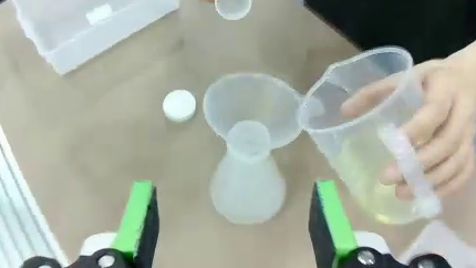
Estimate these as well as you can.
How far from the frosted conical flask at (245, 183) is the white round cap at (178, 104)?
A) 4 centimetres
B) 6 centimetres
C) 11 centimetres
D) 20 centimetres
D) 20 centimetres
Is the frosted conical flask at (245, 183) nearer to the camera than the white round cap at (178, 104), or the other way round?
A) the frosted conical flask
B) the white round cap
A) the frosted conical flask
How far should the jaws open to grab the white round cap at (178, 104)?
A) 22 centimetres
B) 3 centimetres
C) 11 centimetres
D) 5 centimetres
D) 5 centimetres
